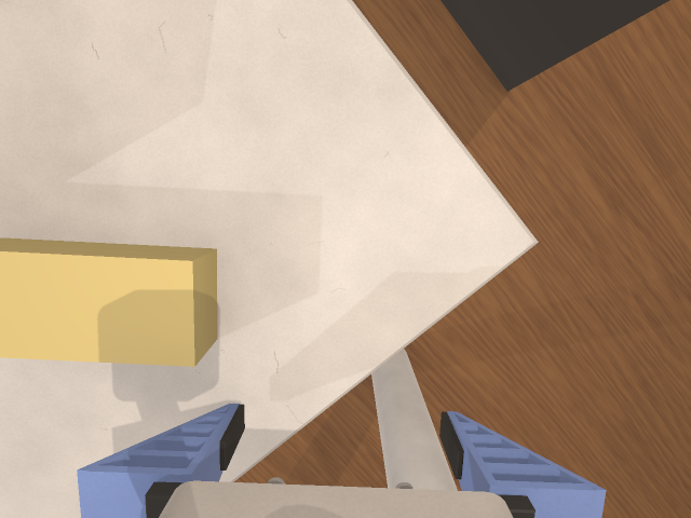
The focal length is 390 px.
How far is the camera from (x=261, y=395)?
0.166 meters

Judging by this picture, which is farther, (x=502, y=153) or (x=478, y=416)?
(x=478, y=416)

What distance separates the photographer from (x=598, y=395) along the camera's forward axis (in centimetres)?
93.6

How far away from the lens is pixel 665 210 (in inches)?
33.58

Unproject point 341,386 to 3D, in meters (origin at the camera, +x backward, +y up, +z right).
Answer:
(-0.166, -0.054, -0.002)

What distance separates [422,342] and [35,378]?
81.9cm

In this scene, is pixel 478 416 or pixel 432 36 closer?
pixel 432 36

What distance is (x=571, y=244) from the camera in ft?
2.842

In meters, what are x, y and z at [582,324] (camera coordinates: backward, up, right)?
(-0.902, -0.150, 0.546)

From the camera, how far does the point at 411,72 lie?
0.798 meters

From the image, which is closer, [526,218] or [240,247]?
[240,247]

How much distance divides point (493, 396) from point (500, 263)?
895mm

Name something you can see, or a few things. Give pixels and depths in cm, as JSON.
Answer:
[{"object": "block", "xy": [107, 302], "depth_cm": 13.2}]

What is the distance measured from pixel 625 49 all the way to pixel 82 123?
0.999 metres

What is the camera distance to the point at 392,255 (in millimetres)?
155

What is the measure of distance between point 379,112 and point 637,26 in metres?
0.950

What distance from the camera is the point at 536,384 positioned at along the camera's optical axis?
930 mm

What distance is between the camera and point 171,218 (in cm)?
15.2
